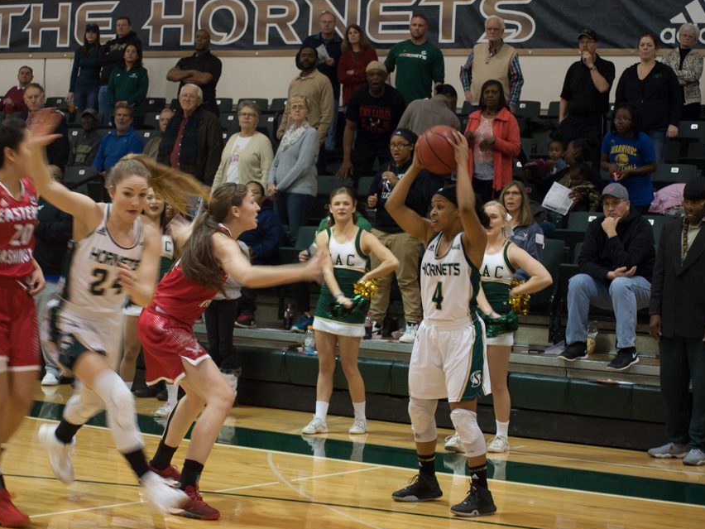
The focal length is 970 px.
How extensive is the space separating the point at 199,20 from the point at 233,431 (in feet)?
29.2

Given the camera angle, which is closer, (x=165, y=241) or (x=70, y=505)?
(x=70, y=505)

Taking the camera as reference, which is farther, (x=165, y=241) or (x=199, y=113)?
(x=199, y=113)

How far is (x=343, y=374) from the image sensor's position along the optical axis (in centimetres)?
837

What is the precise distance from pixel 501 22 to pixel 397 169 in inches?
108

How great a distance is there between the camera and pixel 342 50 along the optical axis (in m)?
11.5

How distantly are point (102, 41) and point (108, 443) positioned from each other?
10128 mm

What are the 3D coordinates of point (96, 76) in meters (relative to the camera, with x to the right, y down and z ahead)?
(-3.68, -2.70, 13.86)

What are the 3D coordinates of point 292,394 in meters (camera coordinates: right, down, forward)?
(-0.53, 1.16, 8.60)

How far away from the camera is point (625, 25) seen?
12.1m

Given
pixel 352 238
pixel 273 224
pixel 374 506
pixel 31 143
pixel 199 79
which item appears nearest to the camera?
pixel 31 143

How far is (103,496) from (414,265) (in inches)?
164

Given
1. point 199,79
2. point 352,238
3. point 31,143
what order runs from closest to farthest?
point 31,143, point 352,238, point 199,79

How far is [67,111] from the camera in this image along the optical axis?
47.3 ft

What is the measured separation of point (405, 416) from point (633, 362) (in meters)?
1.92

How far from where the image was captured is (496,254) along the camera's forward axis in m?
7.10

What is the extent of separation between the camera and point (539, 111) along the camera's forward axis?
12077 millimetres

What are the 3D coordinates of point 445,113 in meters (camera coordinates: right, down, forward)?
(0.90, -1.46, 9.31)

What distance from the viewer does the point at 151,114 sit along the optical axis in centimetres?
1348

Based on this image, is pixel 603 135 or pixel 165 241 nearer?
pixel 165 241

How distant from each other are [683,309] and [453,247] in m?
2.58

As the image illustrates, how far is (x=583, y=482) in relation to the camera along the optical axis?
6.15 m

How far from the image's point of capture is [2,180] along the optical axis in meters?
4.54
